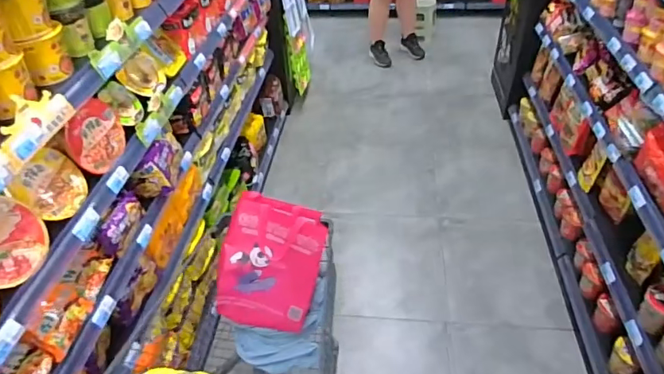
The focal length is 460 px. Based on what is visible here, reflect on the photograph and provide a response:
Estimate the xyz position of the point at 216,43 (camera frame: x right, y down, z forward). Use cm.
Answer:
(-48.3, -60.1, 194.1)

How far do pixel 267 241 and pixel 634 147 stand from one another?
1.252 m

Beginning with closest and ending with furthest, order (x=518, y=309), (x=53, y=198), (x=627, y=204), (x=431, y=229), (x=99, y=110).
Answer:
(x=53, y=198) → (x=99, y=110) → (x=627, y=204) → (x=518, y=309) → (x=431, y=229)

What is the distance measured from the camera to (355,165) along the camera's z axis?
280.0 centimetres

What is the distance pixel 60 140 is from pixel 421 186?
1.906 m

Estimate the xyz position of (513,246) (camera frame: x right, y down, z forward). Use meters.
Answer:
(0.835, 0.273, 2.135)

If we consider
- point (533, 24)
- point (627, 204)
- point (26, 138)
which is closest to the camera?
point (26, 138)

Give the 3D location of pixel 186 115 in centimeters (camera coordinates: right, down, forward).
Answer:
(-54.5, -26.6, 173.4)

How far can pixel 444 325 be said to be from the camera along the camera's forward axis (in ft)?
6.290

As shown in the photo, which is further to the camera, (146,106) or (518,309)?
(518,309)

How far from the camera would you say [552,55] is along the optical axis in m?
2.393

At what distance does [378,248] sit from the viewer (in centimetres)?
223.4

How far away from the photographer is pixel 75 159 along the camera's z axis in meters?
1.127

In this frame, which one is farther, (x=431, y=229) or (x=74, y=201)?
(x=431, y=229)

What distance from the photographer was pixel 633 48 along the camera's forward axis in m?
1.613

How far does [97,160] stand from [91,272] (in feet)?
0.943

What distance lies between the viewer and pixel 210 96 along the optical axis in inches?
73.72

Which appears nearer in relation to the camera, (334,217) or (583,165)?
(583,165)

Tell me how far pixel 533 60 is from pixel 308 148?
1392 mm

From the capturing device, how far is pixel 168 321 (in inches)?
60.23

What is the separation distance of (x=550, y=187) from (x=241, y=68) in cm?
160.4

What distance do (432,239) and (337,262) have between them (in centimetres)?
46.0

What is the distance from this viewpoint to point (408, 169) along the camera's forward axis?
2774 mm
